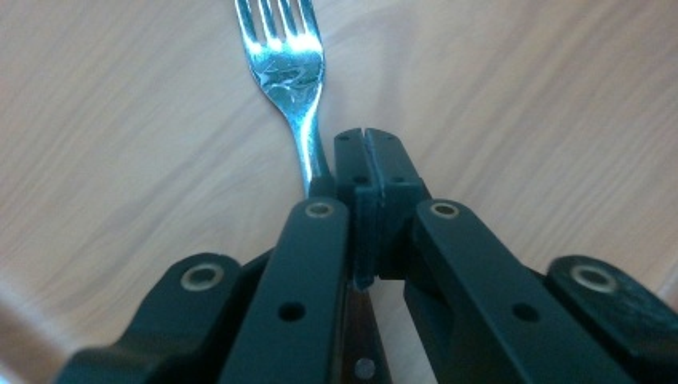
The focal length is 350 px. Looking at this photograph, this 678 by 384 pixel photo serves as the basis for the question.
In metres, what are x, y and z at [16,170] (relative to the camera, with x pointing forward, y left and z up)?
(0.101, 0.094, 0.006)

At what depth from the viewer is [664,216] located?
124 millimetres

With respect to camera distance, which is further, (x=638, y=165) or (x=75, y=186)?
(x=638, y=165)

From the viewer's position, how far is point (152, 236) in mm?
104

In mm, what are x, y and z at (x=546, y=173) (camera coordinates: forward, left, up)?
(119, -71, 6)

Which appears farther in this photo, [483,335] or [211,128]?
[211,128]

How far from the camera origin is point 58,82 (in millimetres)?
103

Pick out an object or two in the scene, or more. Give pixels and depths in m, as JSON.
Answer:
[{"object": "metal fork", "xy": [291, 72], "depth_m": 0.109}]

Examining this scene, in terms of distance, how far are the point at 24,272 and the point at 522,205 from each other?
0.16 metres

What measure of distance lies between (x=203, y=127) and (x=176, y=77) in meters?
0.02

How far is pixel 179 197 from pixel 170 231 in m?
0.01

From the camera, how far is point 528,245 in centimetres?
11.8

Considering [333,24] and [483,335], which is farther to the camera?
[333,24]

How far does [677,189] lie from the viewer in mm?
125

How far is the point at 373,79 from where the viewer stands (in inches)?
4.46

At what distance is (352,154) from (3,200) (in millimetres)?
102

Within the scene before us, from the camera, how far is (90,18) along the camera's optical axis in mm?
104

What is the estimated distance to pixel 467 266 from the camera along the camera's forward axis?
2.50 inches
